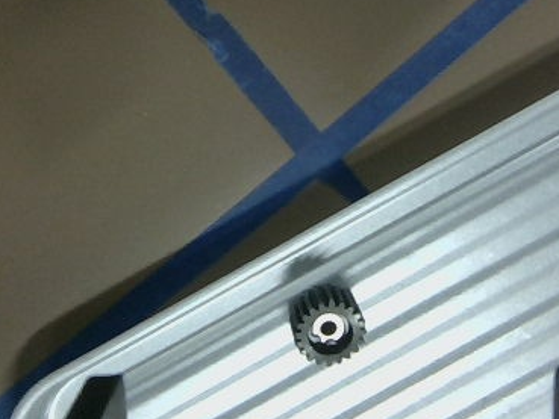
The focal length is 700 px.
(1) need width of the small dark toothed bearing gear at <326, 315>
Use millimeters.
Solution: To fit around the small dark toothed bearing gear at <326, 315>, the fingers should spread 20 millimeters.
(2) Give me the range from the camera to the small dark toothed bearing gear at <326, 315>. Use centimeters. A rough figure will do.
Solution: The distance from the camera to the small dark toothed bearing gear at <326, 315> is 21 centimeters.
